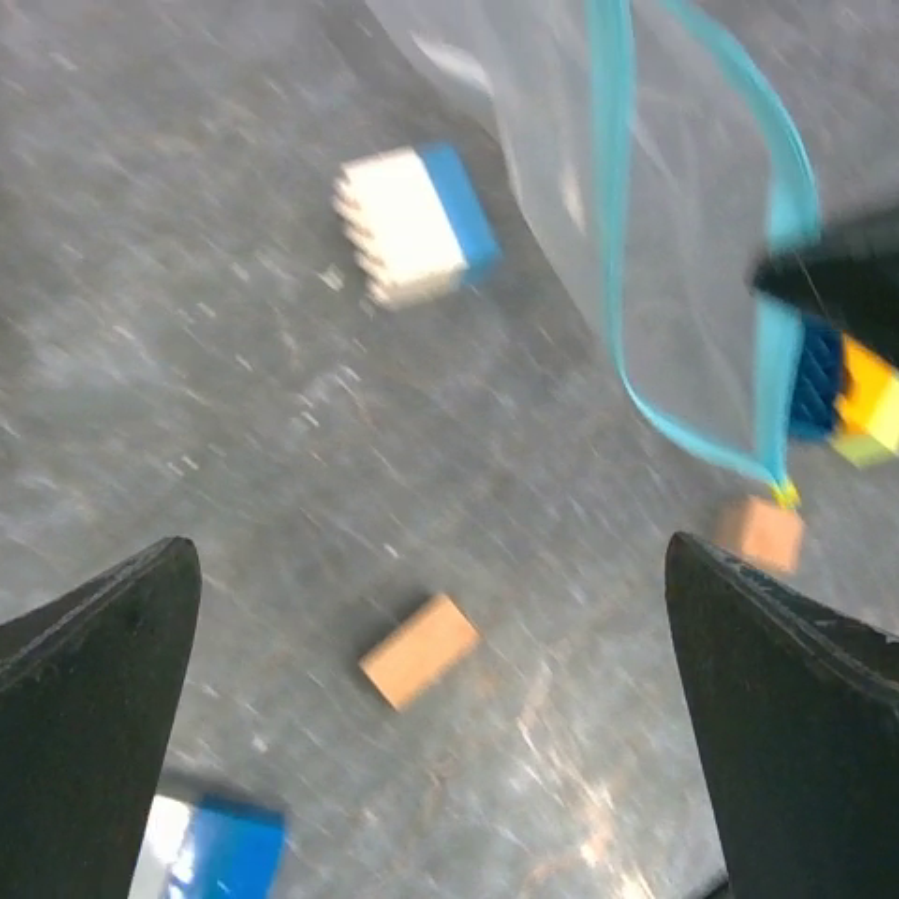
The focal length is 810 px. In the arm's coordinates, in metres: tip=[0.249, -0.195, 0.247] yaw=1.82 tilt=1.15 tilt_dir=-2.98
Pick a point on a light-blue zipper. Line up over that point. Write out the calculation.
Light-blue zipper: at (787, 178)
Spot straight below the gripper: (333, 624)
Gap right in the image ≈ 0.102 m
Gap up in the image ≈ 0.105 m
Image right, in the arm's axes = (cos(yaw), sin(yaw)) = (cos(1.82), sin(1.82)) = (-0.247, 0.969)
Image up, in the arm's axes = (-sin(yaw), cos(yaw)) = (-0.969, -0.247)
Move = gap right · image right + gap up · image up = 0.102 · (-0.247, 0.969) + 0.105 · (-0.969, -0.247) = (-0.127, 0.073) m
Goal = tip + move = (0.249, -0.195) + (-0.127, 0.073) = (0.122, -0.122) m
Length of the move = √((-0.127)² + 0.073²) = 0.146 m
Lined up before moving (within 0.02 m)? 0.146 ≥ 0.02, so no
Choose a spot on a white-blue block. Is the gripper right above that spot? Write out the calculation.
White-blue block: at (407, 205)
Spot straight below the gripper: (333, 624)
Gap right in the image ≈ 0.028 m
Gap up in the image ≈ 0.201 m
Image right, in the arm's axes = (cos(yaw), sin(yaw)) = (cos(1.82), sin(1.82)) = (-0.247, 0.969)
Image up, in the arm's axes = (-sin(yaw), cos(yaw)) = (-0.969, -0.247)
Move = gap right · image right + gap up · image up = 0.028 · (-0.247, 0.969) + 0.201 · (-0.969, -0.247) = (-0.202, -0.023) m
Goal = tip + move = (0.249, -0.195) + (-0.202, -0.023) = (0.047, -0.218) m
Length of the move = √((-0.202)² + (-0.023)²) = 0.203 m
Lined up (within 0.02 m)? 0.203 ≥ 0.02, so no
